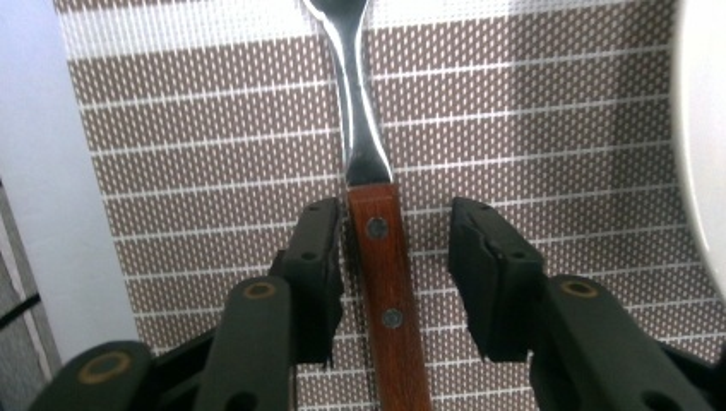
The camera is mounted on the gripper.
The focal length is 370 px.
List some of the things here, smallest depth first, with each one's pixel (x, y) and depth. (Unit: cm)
1. white plate: [699, 76], 7.0 cm
2. fork with wooden handle: [374, 208], 10.4 cm
3. brown woven placemat: [208, 141], 10.5 cm

